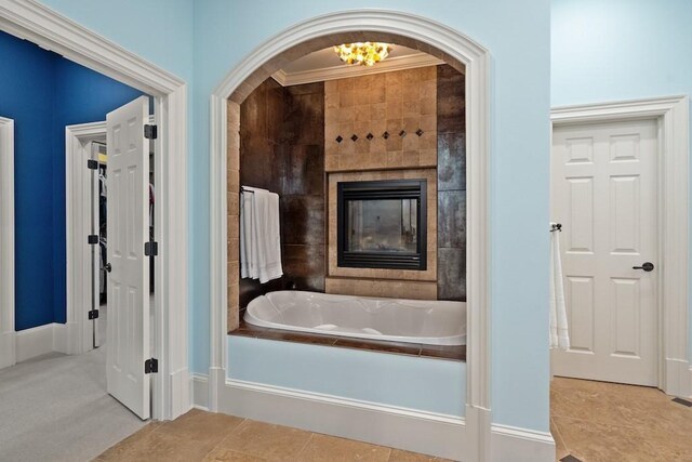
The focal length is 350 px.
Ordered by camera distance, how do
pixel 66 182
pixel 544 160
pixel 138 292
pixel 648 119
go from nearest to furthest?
pixel 544 160 → pixel 138 292 → pixel 648 119 → pixel 66 182

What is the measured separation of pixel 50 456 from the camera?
180 cm

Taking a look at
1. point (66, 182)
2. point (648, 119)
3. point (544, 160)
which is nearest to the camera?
point (544, 160)

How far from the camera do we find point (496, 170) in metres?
1.75

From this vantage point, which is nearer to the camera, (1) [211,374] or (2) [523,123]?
(2) [523,123]

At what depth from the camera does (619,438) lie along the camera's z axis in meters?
1.95

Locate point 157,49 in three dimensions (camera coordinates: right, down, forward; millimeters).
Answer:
(-1086, -1046, 2037)

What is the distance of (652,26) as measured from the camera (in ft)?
8.10

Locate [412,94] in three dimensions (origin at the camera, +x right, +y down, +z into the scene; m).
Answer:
(0.60, -1.23, 3.20)

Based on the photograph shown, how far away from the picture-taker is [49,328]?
10.6 ft

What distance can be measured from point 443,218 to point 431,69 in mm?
1318

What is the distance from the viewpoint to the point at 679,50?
2.42 metres

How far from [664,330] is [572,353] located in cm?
60

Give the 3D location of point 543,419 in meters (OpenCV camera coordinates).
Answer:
(0.95, 0.90, 1.70)

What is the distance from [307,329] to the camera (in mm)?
2238

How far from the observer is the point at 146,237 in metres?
2.13

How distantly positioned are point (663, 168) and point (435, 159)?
159cm

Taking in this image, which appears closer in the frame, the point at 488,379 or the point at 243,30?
the point at 488,379

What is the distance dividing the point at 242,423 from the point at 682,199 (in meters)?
3.25

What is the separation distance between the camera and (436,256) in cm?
317

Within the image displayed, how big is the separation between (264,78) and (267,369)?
5.97 feet

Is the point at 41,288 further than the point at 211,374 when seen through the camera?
Yes

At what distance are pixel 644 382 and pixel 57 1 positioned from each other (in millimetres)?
4200
